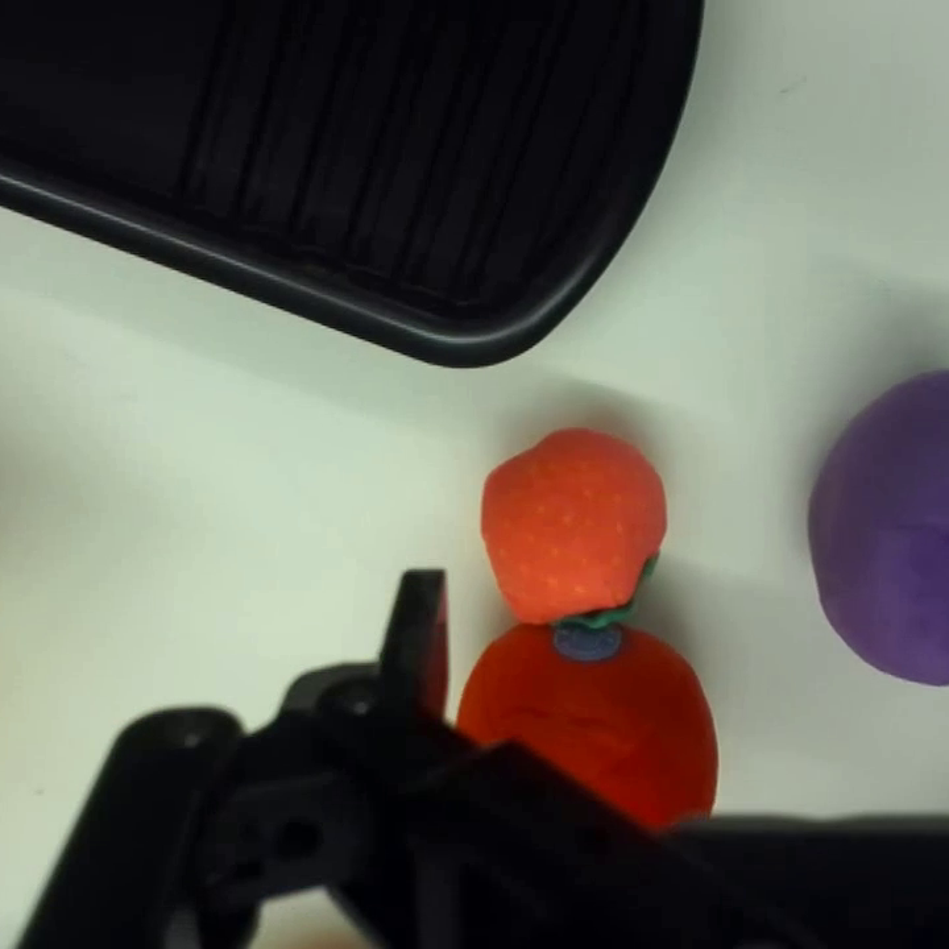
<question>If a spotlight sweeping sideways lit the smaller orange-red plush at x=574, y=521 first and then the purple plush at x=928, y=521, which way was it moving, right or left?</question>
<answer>right</answer>
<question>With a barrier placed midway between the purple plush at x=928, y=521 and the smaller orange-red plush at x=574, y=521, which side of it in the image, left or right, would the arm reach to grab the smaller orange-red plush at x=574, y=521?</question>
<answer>left</answer>
